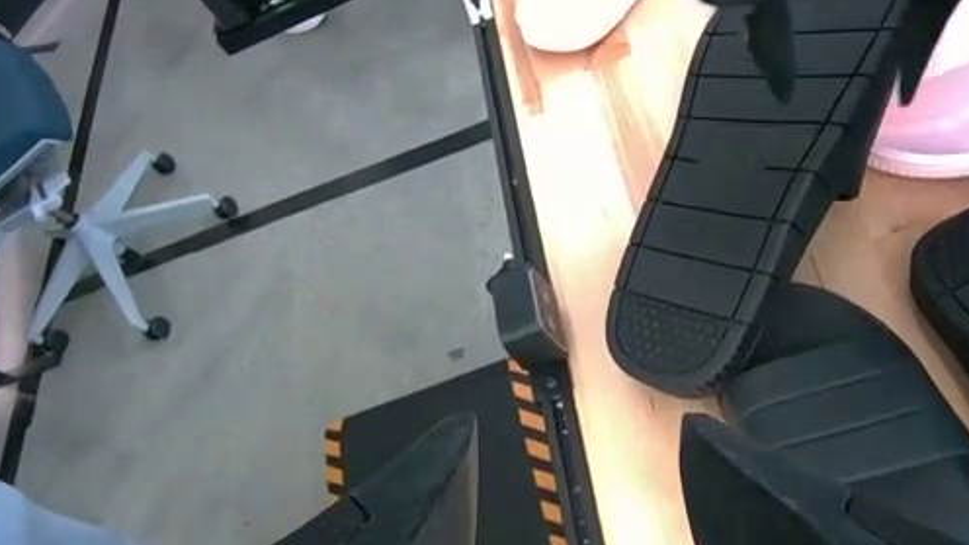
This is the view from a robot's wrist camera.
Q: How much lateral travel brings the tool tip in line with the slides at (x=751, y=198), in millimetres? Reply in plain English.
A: The lateral shift required before the jaws line up with the slides at (x=751, y=198) is 95 millimetres right.
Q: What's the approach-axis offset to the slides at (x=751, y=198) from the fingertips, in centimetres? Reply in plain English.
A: The axial distance from the jaws to the slides at (x=751, y=198) is 22.2 centimetres.
